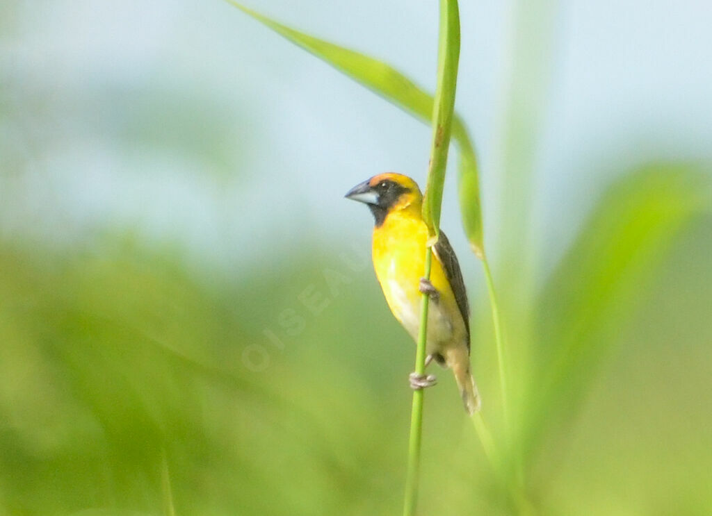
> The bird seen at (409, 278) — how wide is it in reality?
41 mm
